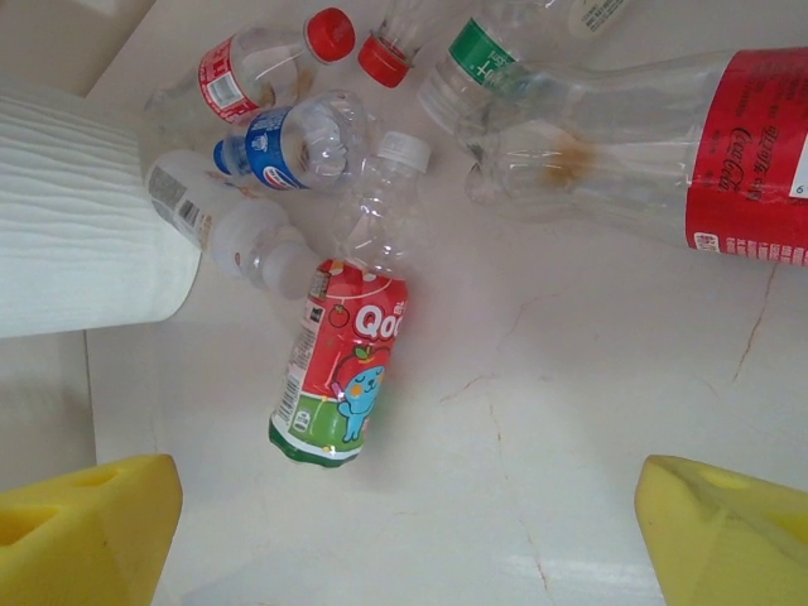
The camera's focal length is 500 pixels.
Ignoring the half of the frame that the long red-labelled bottle near (758, 158) is missing from, which half remains to look at, left or right?
Answer: right
Starting a slow upward pan at the bottom of the picture, which would a viewer see before the other: the long red-labelled bottle near (758, 158) or the red-and-green Qoo bottle near (338, 373)?
Answer: the red-and-green Qoo bottle
Which direction, right or left, is a sideways-moving arm going if it passes over the red-and-green Qoo bottle near (338, 373) before the long red-labelled bottle near (758, 158)?
Answer: right
